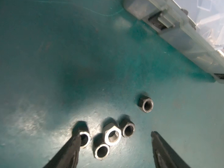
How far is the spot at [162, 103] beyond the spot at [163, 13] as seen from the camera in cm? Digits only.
7.0
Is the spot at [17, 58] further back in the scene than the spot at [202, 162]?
No
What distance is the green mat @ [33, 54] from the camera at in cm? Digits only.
10.9
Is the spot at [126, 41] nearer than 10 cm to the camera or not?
No
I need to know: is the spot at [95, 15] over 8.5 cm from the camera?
Yes
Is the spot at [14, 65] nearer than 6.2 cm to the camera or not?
No
